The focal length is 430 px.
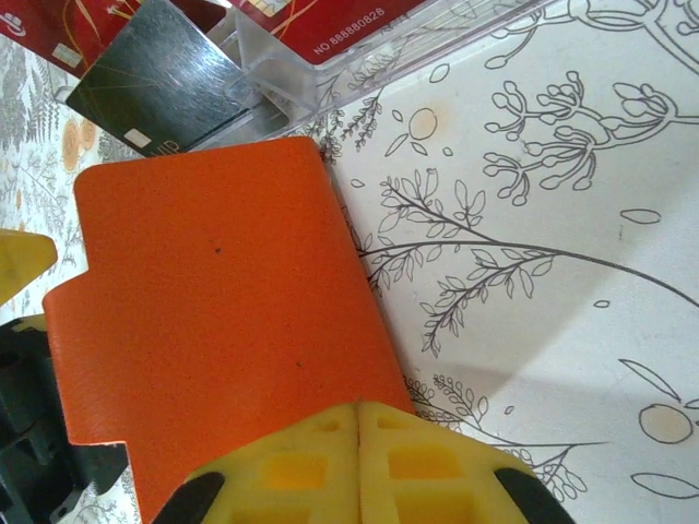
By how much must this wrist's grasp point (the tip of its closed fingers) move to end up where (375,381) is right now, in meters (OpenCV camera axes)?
(0.005, -0.004, 0.021)

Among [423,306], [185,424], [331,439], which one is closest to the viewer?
[331,439]

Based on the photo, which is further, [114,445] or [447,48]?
[114,445]

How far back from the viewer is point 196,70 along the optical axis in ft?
0.458

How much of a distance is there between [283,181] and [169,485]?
0.083 m

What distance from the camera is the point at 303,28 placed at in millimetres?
126

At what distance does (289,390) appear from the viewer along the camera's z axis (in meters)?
0.108

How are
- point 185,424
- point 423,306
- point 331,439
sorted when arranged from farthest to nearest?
point 423,306 > point 185,424 > point 331,439

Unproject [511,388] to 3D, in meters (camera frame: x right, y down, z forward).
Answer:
(0.039, 0.031, 0.104)

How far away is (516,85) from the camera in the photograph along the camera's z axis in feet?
0.333

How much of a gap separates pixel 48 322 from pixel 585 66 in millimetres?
138

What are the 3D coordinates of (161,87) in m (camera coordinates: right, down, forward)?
(-0.068, -0.062, 0.151)

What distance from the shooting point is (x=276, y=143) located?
13.2cm

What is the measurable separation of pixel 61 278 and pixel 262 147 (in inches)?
12.01

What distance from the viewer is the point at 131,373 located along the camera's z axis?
101 millimetres

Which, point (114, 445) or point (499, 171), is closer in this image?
point (499, 171)

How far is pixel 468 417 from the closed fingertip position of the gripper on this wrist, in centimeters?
3.5

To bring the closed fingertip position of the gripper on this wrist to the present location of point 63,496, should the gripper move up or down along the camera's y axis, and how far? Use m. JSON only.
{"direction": "down", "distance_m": 0.037}

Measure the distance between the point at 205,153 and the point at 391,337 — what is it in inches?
3.06

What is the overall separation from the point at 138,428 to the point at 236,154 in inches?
3.08

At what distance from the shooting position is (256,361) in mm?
108

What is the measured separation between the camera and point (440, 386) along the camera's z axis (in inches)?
4.61

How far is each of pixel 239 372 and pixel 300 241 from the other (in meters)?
0.039

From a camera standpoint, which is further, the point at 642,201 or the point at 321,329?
the point at 321,329

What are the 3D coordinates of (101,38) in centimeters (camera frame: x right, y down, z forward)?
(-9.3, -8.2, 15.5)

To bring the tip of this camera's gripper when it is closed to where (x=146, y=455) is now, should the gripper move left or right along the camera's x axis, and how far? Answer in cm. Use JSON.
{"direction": "left", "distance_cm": 4.8}

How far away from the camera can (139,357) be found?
10.2 cm
